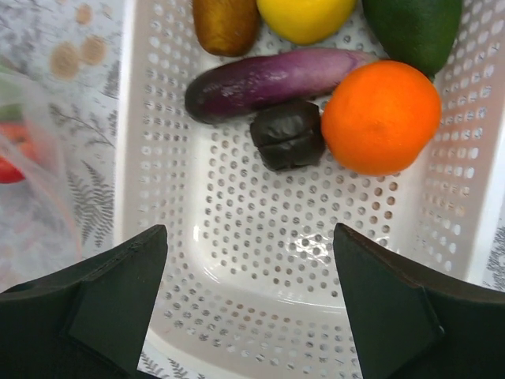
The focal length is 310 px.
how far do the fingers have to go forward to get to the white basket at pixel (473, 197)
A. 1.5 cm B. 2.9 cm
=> B. 2.9 cm
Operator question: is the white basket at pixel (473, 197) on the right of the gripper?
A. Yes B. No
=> A. Yes
